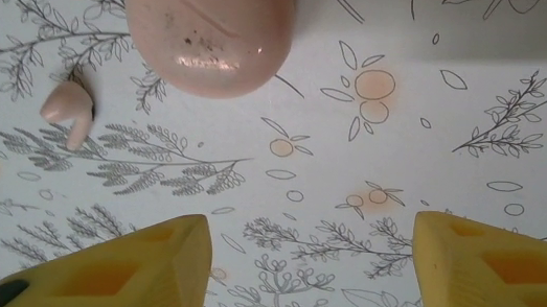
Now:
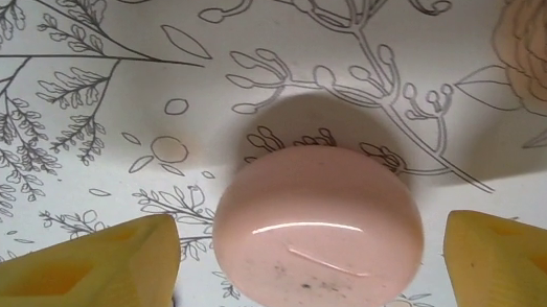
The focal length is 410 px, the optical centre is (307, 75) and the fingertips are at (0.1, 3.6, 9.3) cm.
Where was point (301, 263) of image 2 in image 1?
[186, 12]
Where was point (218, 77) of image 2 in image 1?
out of view
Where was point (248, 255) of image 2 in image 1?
out of view
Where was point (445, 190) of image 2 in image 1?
[324, 13]
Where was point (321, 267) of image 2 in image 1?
[201, 19]
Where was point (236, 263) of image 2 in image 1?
[137, 8]
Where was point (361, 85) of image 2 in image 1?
out of view
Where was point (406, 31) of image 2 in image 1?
out of view
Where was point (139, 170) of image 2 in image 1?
out of view
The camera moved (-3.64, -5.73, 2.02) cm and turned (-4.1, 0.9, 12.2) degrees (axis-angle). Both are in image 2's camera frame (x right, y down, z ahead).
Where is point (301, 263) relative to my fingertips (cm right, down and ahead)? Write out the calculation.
In image 1: (186, 12)
Lens distortion: small
Without the rotation = (186, 12) rotated by (4.1, -0.9, -12.2) degrees = (164, 10)
Parallax in y = 10 − 263 = -253 px
Pixels from centre = 10 − 75 = -65 px
Depth = (focal length × move down − pixels from centre × move ahead) ÷ parallax = (410 × (-5.73) − (-65) × 2.02) ÷ (-253) = (-2349.3 − (-131.3)) ÷ (-253) = -2218 ÷ (-253) = 8.8 cm
Right of the camera = (x − centre x) × depth ÷ focal length = (301 − 307) × 8.8 ÷ 410 = -0.1 cm
Down from the camera = (y − centre y) × depth ÷ focal length = (263 − 75) × 8.8 ÷ 410 = 4.0 cm
From the fingertips = (right, down, depth) − fingertips = (-0.1, 4.0, 8.8) − (0.1, 3.6, 9.3) = (-0.2, 0.4, -0.5) cm
Between the fingers? yes
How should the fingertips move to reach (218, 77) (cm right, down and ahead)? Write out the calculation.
In image 1: out of view, so can't triangulate
Depth ≈ 8.9 cm
Right of the camera = (x − centre x) × depth ÷ focal length = (218 − 307) × 8.9 ÷ 410 = -1.9 cm
Down from the camera = (y − centre y) × depth ÷ focal length = (77 − 75) × 8.9 ÷ 410 = 0.0 cm
From the fingertips = (right, down, depth) − fingertips = (-1.9, 0.0, 8.9) − (0.1, 3.6, 9.3) = (-2.0, -3.6, -0.4) cm
Between the fingers? no
